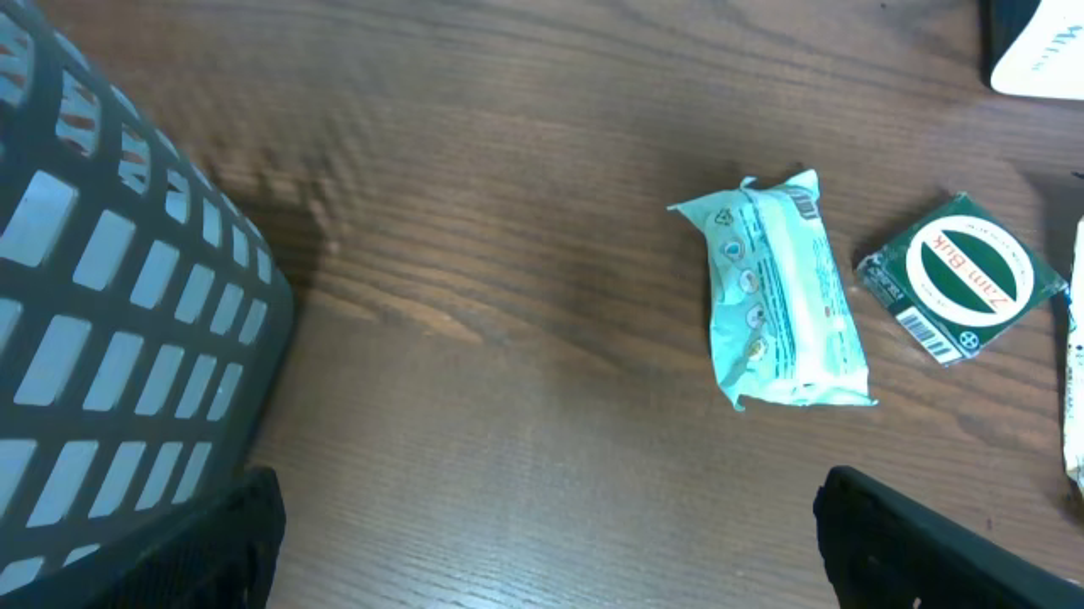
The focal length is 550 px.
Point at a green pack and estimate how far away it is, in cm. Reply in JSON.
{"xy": [957, 279], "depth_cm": 26.0}
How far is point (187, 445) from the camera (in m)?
0.229
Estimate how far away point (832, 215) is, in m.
0.303
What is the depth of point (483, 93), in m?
0.346
